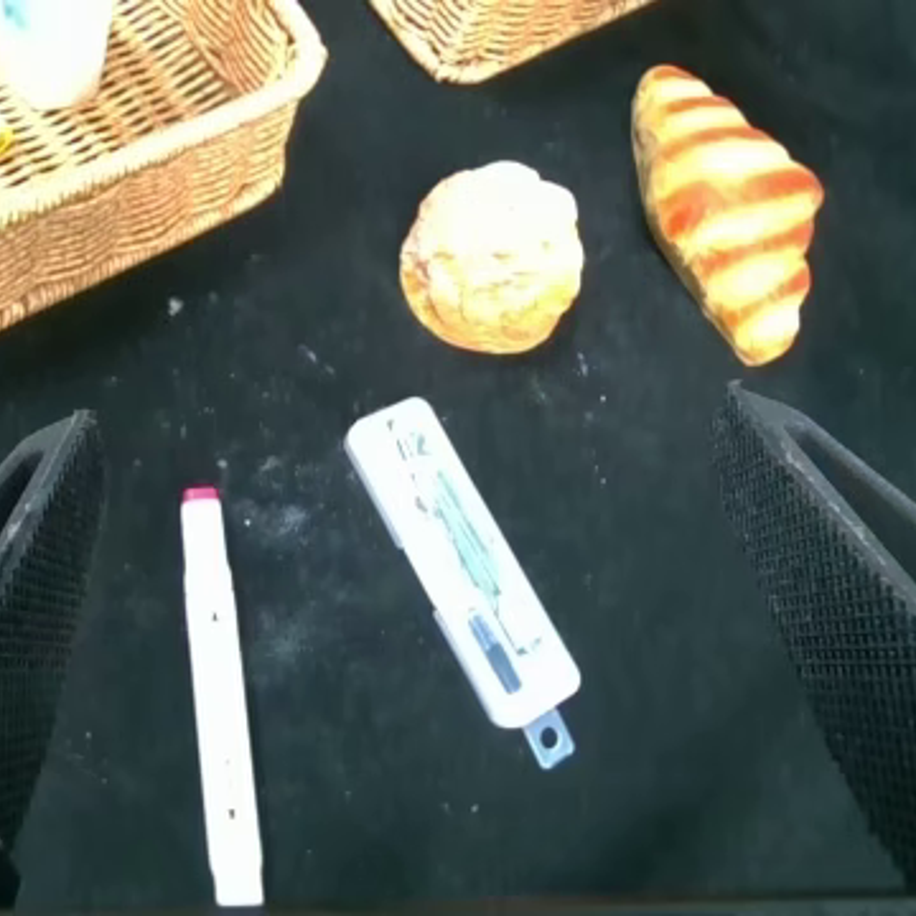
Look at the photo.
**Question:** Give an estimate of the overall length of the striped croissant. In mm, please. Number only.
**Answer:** 136

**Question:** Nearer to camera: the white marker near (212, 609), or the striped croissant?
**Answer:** white marker

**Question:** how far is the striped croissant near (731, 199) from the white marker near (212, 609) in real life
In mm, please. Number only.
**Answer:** 288

